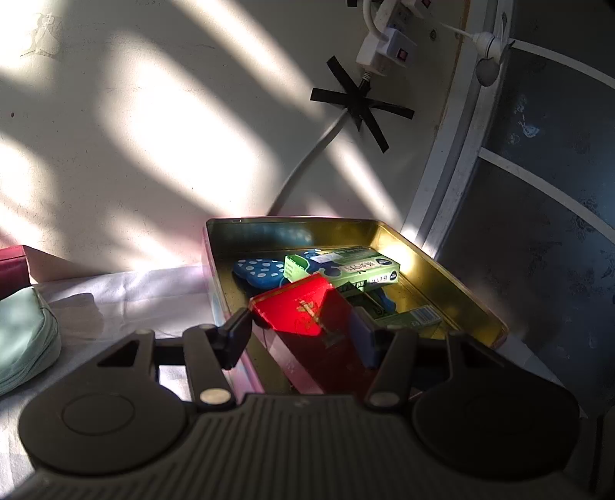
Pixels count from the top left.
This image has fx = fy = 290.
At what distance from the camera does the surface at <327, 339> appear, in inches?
5.6 in.
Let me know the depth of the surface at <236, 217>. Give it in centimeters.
39.7 cm.
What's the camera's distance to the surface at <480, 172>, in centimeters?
51.6 cm.
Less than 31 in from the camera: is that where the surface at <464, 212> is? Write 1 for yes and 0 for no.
1
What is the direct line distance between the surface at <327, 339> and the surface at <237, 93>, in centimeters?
29.2 cm.
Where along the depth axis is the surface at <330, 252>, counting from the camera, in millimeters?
367 mm.
